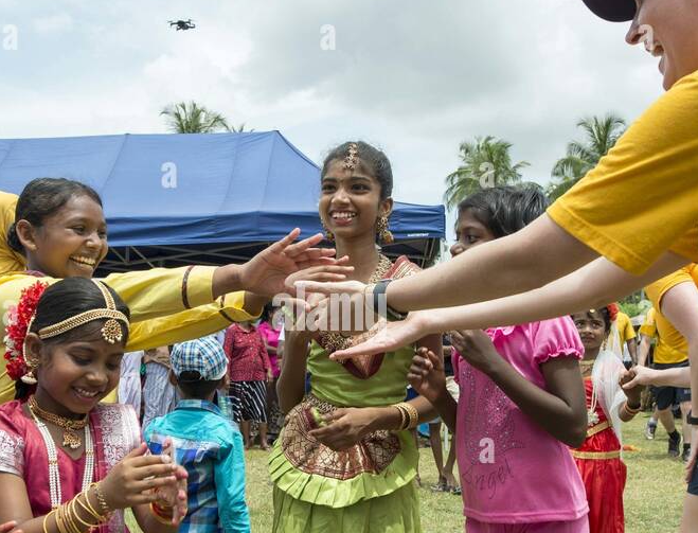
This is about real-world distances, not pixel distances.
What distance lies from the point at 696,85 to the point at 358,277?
152 cm

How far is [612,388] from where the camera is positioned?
538 centimetres

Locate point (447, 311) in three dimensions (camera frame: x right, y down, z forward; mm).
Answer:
(272, 126, 2414)

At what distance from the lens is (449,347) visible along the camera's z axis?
116 inches

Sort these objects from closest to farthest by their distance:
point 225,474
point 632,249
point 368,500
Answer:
1. point 632,249
2. point 368,500
3. point 225,474

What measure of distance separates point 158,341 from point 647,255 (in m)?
1.69

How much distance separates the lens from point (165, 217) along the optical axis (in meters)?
11.2

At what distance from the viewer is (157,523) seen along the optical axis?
238 centimetres

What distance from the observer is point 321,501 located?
2.67 metres

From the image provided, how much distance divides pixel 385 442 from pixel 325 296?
68cm

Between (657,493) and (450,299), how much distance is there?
8.37 m

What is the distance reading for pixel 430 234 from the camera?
35.0 feet

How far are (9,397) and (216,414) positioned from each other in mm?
1304

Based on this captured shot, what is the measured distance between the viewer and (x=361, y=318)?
2.30 metres

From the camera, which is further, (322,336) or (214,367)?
(214,367)

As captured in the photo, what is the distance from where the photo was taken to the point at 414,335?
7.63 ft

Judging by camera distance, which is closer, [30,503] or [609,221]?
[609,221]

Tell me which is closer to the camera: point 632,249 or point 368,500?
point 632,249

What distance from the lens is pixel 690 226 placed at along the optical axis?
1.69 meters

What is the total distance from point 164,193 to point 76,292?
32.3 feet

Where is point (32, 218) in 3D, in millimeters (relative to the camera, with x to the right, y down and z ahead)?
(-1090, -160, 2997)

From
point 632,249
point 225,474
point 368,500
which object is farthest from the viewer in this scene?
point 225,474

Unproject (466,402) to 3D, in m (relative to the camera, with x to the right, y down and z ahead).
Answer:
(0.39, 0.46, 2.89)
